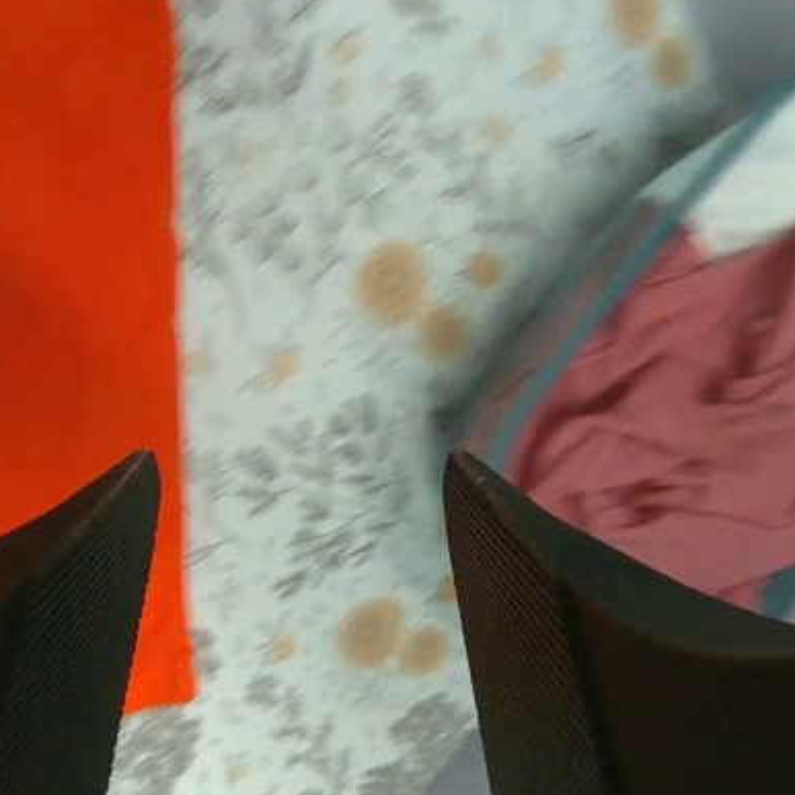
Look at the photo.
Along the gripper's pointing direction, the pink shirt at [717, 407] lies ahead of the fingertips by 6.1 in.
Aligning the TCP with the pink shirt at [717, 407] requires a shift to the right.
